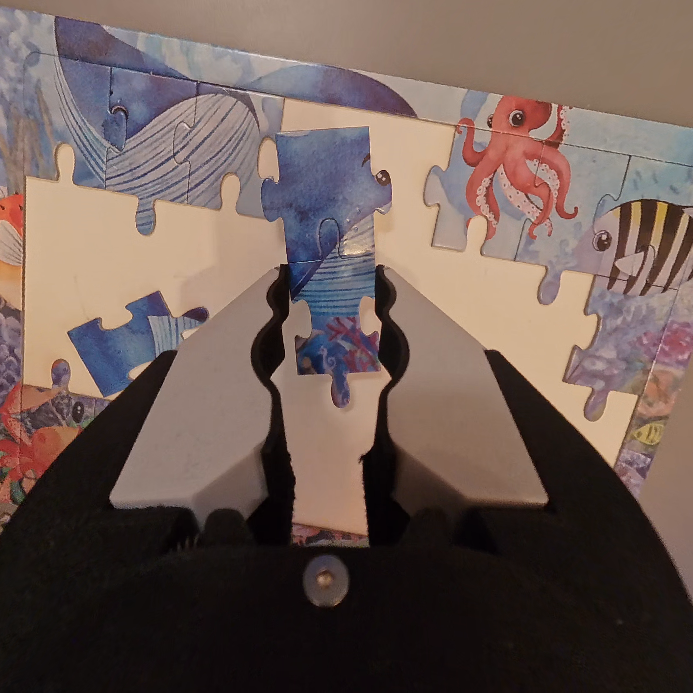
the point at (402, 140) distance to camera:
15.0 cm
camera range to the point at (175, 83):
14.2 cm
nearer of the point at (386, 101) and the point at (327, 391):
the point at (386, 101)
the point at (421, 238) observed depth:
16.1 cm
